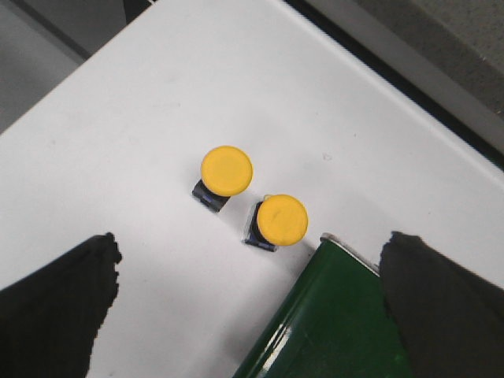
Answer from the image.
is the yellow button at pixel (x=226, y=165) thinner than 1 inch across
Nope.
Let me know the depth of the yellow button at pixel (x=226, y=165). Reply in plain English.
The yellow button at pixel (x=226, y=165) appears at a camera distance of 27.9 centimetres.
